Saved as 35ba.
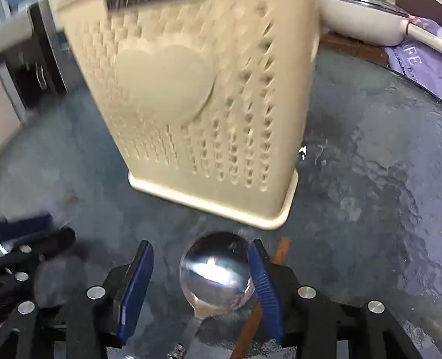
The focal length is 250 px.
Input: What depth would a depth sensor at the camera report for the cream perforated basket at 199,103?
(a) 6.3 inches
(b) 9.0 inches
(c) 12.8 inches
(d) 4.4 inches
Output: d
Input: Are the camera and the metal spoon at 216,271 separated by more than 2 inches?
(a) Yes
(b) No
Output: a
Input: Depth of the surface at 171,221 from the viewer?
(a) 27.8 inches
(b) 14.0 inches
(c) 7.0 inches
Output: c
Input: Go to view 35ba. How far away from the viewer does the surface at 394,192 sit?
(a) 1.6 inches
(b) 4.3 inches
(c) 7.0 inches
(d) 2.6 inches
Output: c
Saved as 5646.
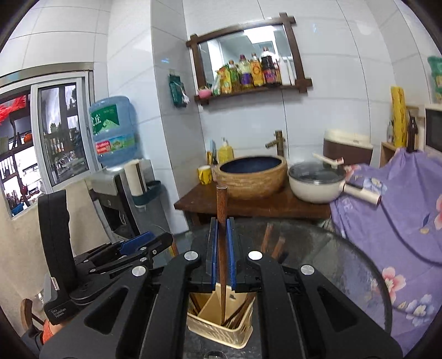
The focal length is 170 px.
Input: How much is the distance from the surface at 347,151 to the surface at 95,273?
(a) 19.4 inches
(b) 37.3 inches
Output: b
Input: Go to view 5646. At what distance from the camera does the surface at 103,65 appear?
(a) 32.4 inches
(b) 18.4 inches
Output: a
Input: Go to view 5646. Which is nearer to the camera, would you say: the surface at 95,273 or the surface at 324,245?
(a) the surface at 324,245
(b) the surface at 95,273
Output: b
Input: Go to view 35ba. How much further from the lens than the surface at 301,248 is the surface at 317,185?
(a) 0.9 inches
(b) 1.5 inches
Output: b
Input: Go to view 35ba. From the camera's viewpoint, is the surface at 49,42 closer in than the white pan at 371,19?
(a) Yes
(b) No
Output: b
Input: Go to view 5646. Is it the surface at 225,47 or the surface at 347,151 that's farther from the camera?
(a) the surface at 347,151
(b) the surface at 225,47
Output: b
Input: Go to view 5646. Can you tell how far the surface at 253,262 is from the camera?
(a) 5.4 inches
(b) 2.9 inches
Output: b
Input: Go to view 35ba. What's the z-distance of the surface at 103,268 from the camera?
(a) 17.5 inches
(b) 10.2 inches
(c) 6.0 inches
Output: c
